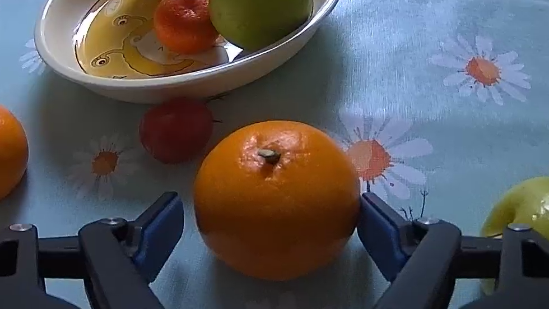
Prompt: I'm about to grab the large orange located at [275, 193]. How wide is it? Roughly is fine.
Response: About 5 cm.

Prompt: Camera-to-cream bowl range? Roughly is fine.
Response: About 26 cm.

